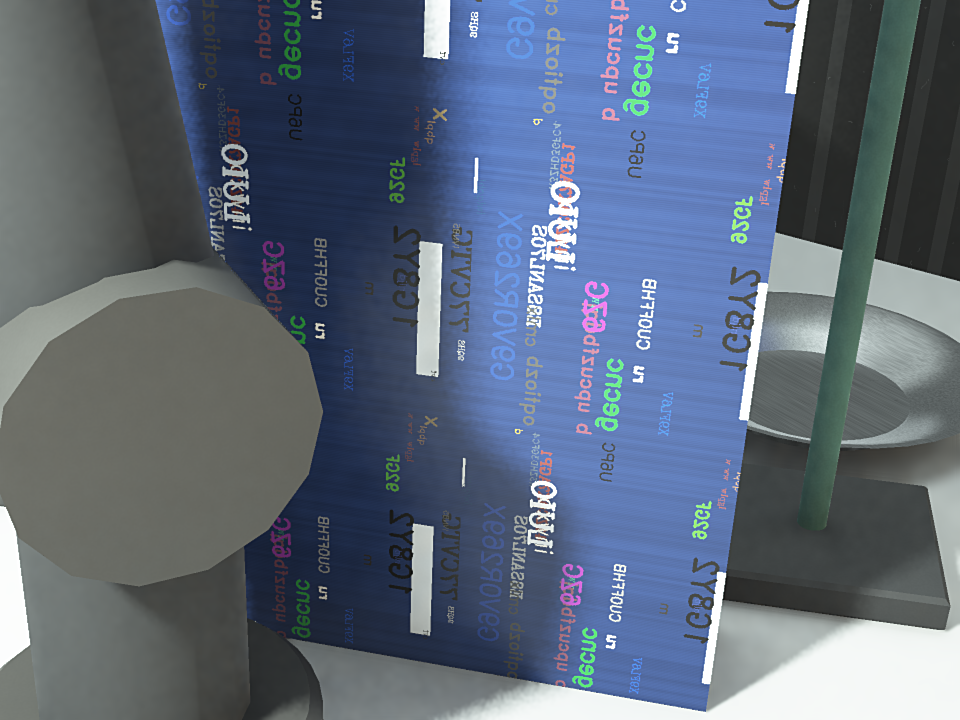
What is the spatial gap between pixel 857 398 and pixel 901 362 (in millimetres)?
45

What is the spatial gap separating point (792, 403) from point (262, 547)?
12.10 inches

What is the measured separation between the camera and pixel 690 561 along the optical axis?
47.5 cm

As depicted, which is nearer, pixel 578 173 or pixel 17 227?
pixel 17 227

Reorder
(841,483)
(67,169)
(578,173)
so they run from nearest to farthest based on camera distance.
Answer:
1. (67,169)
2. (578,173)
3. (841,483)

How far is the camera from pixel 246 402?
14.18 inches

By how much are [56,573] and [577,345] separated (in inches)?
6.76

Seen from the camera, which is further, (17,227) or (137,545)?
(137,545)

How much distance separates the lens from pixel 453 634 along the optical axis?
51.0cm

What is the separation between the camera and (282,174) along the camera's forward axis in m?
0.446

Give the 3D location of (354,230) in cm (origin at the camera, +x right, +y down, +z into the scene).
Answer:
(-4.0, -4.1, 44.9)

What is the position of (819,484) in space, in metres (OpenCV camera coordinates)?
(0.138, 0.050, 0.572)

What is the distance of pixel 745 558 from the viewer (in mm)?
562

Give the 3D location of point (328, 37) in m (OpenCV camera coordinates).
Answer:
(-0.045, -0.097, 0.423)

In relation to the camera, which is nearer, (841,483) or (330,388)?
(330,388)

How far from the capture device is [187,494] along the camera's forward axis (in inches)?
14.31

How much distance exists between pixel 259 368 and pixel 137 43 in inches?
3.33

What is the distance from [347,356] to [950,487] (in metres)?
0.320

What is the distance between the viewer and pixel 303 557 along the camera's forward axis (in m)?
0.510

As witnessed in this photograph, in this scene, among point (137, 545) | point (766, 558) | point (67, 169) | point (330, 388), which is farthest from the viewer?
point (766, 558)

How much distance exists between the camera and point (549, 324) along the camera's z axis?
44.8 centimetres

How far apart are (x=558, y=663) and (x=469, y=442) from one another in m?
0.093

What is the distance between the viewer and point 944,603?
0.543 meters
